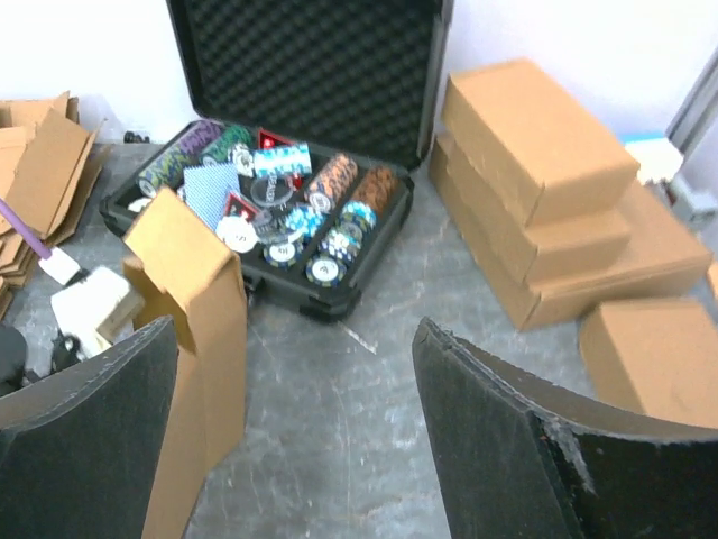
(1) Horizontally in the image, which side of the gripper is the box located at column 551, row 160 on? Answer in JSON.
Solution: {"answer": "right"}
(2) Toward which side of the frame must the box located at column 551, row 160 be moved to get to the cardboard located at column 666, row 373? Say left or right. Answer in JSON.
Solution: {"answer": "right"}
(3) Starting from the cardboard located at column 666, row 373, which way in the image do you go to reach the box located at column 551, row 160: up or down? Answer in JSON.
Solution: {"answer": "up"}
